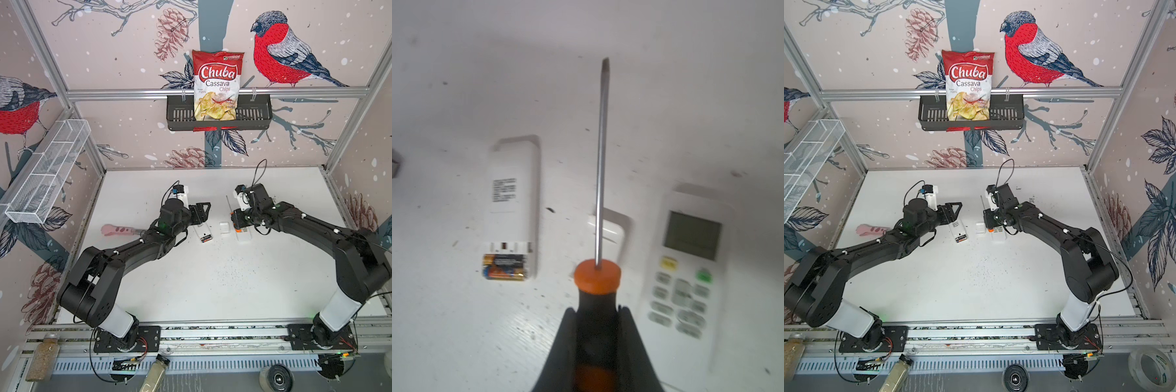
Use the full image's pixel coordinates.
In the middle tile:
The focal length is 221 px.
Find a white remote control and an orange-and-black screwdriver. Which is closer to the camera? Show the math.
White remote control: pixel (512, 193), depth ~ 21.0 cm
Orange-and-black screwdriver: pixel (599, 274), depth ~ 8.4 cm
Comparison: 8.4 < 21.0
Answer: orange-and-black screwdriver
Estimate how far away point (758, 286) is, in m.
0.165
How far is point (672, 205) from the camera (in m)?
0.174
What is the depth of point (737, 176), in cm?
18.0
